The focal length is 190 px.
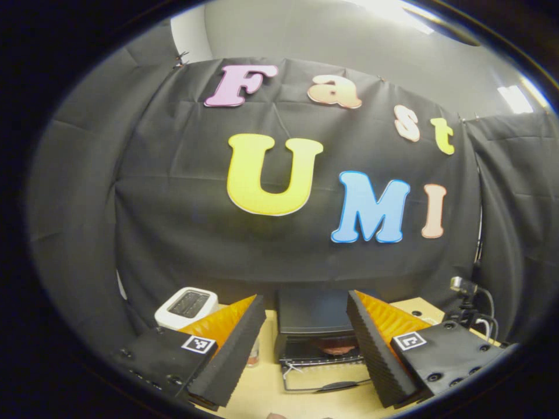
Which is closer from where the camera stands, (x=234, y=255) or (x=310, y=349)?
(x=310, y=349)

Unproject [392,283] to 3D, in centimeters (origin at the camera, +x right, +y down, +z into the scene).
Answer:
(54.4, 41.7, 72.5)

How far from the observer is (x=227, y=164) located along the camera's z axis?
26.44 inches

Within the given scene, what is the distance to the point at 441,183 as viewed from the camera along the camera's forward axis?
0.73 meters

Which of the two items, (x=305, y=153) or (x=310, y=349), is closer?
(x=310, y=349)

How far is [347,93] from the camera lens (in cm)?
67.9

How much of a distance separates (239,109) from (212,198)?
431 millimetres

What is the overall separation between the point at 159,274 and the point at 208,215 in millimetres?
430

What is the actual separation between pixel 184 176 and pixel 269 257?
493mm

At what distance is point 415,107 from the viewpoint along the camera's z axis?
693mm

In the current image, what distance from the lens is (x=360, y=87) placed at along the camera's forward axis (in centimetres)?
67.6

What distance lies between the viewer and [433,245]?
731mm

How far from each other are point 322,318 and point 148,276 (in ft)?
2.66

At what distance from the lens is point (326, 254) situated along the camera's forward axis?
0.71 metres

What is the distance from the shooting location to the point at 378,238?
716 mm

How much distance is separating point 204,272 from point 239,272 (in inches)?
6.16

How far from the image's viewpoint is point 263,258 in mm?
695

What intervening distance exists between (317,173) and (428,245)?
2.386 feet

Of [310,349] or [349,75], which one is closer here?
[310,349]

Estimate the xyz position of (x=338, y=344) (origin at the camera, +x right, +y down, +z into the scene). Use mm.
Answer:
(156, 444, 383)

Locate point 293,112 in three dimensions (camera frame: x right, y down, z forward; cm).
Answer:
(4.7, -46.0, 67.6)
